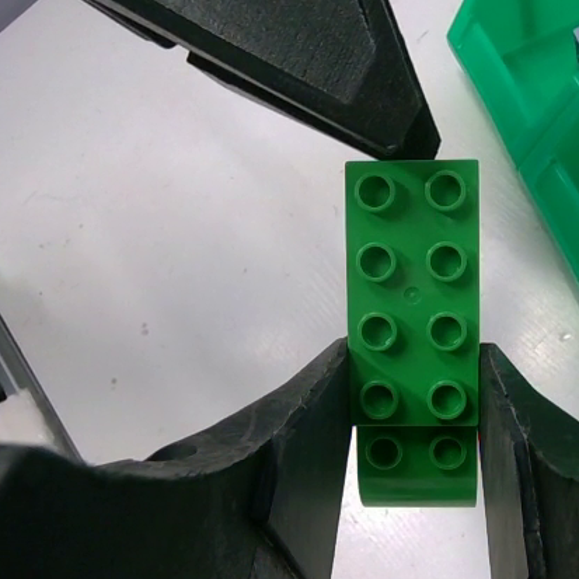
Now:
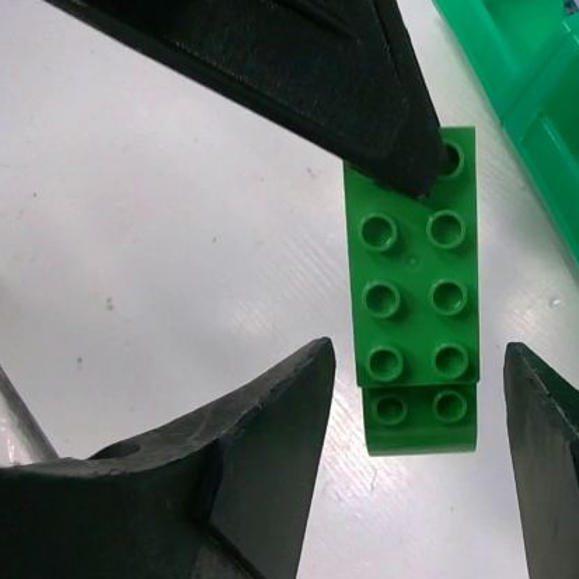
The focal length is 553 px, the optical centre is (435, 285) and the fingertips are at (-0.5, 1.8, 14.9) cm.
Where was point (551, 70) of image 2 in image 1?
[563, 121]
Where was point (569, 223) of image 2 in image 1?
out of view
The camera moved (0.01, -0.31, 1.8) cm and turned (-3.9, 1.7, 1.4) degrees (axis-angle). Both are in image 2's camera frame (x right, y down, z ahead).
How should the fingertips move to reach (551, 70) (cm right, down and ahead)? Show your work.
In image 1: (563, 121)
Lens distortion: small
Corrected for the turn = (563, 121) rotated by (3.9, -1.7, -1.4) degrees = (544, 77)
Shift in x = 544 − 551 = -7 px, too small to triangulate
Estimated depth ≈ 26.6 cm
Right of the camera = (x − centre x) × depth / focal length = (551 − 435) × 26.6 / 553 = 5.6 cm
Down from the camera = (y − centre y) × depth / focal length = (70 − 285) × 26.6 / 553 = -10.3 cm
Offset = (right, down, depth) − fingertips = (5.6, -10.3, 26.6) − (-0.5, 1.8, 14.9) = (6.1, -12.1, 11.7) cm
Between the fingers? no
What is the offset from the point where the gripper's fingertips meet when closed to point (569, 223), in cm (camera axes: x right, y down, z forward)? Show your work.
In image 1: out of view, so can't triangulate
Estimated depth ≈ 27.7 cm
Right of the camera = (x − centre x) × depth / focal length = (569 − 435) × 27.7 / 553 = 6.7 cm
Down from the camera = (y − centre y) × depth / focal length = (223 − 285) × 27.7 / 553 = -3.1 cm
Offset = (right, down, depth) − fingertips = (6.7, -3.1, 27.7) − (-0.5, 1.8, 14.9) = (7.2, -4.9, 12.8) cm
Between the fingers? no
